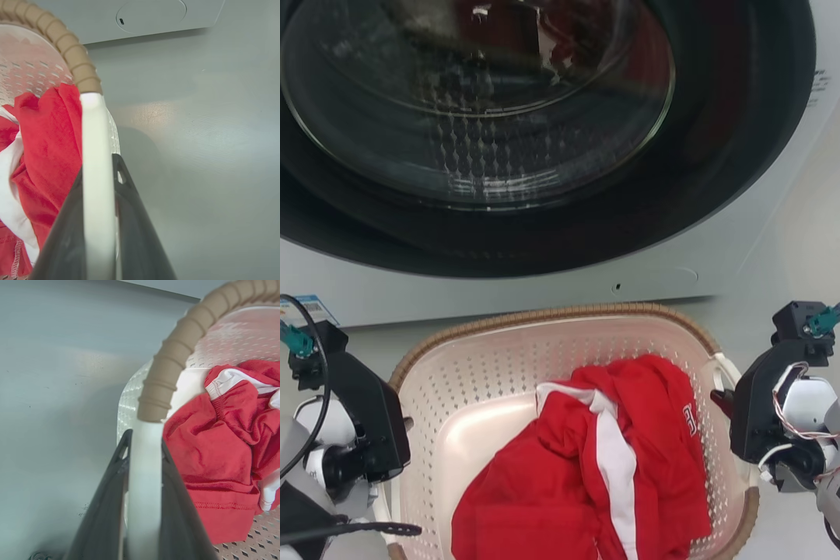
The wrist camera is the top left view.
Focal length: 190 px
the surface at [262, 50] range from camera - 10.3 in.
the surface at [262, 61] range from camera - 10.3 in.
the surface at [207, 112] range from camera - 10.0 in.
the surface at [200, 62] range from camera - 10.3 in.
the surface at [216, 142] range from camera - 9.8 in.
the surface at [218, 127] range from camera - 10.0 in.
